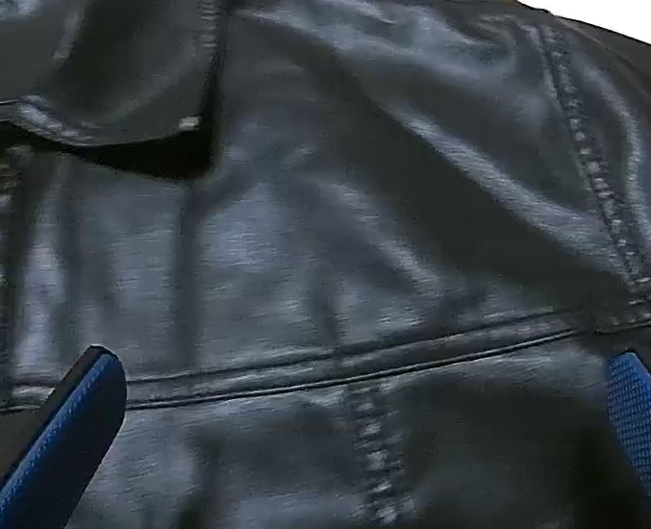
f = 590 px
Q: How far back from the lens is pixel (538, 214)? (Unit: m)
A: roughly 0.172 meters
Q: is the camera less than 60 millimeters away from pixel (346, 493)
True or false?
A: false
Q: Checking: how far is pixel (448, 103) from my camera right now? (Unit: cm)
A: roughly 18.4 centimeters
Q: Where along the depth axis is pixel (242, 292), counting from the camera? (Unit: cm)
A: roughly 16.5 centimeters
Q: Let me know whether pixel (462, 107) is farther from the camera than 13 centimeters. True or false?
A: true
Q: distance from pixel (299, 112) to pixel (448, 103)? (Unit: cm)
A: roughly 4.8 centimeters
